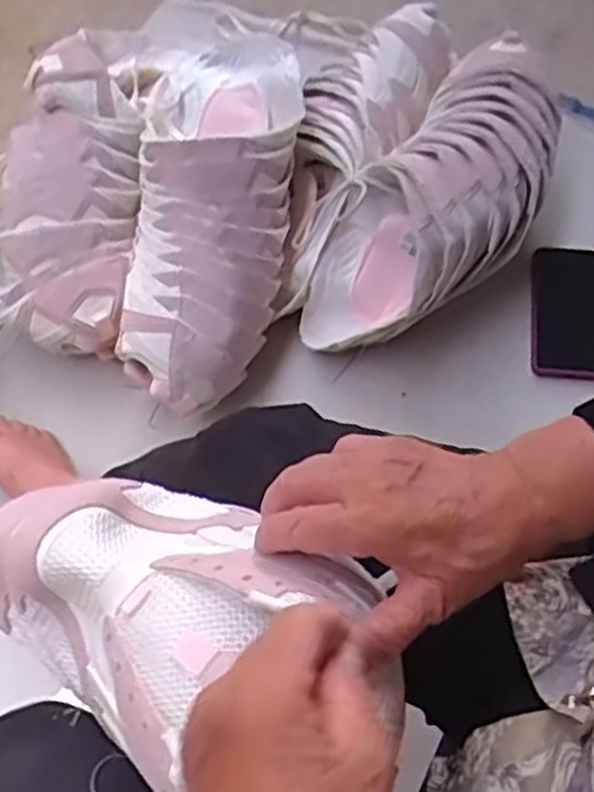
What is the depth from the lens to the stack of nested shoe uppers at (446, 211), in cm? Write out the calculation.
Edge pixels: (543, 73), (309, 348)
Real size parallel to the image plane ≈ 38.7 cm
Apparent size = √((543 - 309)² + (348 - 73)²) = 361 px
Focal length ≈ 810 px
Depth = focal length · real size / apparent size = 810 · 38.7 / 361 = 86.8 cm
